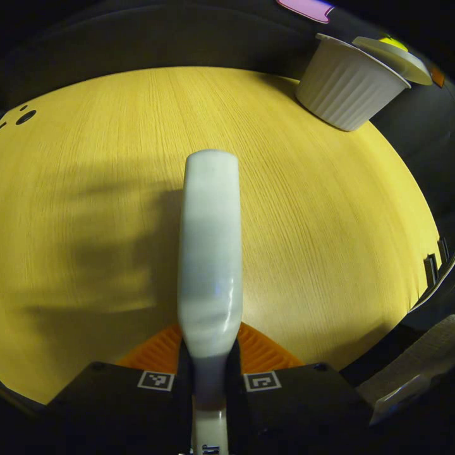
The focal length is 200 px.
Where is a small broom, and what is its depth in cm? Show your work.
Location: (210, 246)
Opposite edges: (177, 302), (242, 302)
Apparent size = 242 − 177 = 65 px
Actual size ≈ 3.5 cm
Distance from the camera = focal length × actual size ÷ apparent size = 200 × 3.5 ÷ 65 = 10.8 cm
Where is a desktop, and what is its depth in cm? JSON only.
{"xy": [68, 208], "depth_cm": 17.3}
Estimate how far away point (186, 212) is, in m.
0.115
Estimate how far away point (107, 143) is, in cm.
20.4
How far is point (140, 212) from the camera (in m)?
0.183
